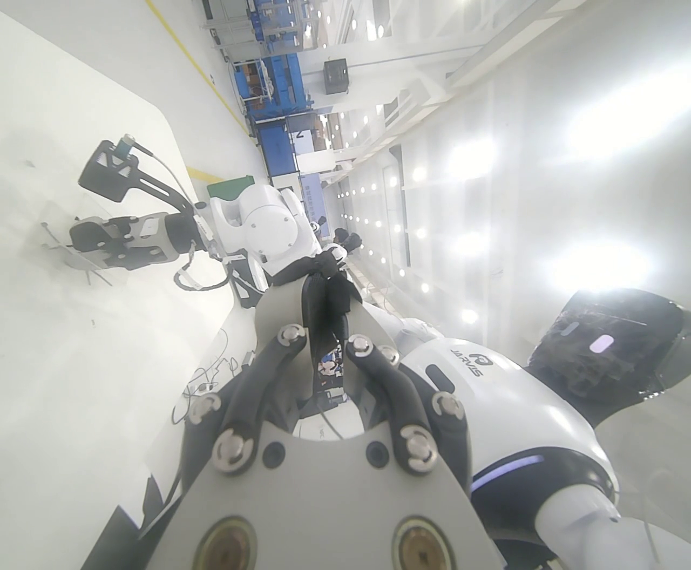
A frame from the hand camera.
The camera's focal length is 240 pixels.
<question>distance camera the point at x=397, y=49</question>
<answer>4.51 m</answer>
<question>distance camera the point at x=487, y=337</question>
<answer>4.75 m</answer>
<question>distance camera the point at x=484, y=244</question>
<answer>4.43 m</answer>
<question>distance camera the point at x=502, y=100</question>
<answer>3.70 m</answer>
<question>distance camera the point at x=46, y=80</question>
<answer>0.35 m</answer>
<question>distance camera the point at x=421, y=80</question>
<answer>4.56 m</answer>
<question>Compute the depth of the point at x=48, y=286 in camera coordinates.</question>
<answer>0.29 m</answer>
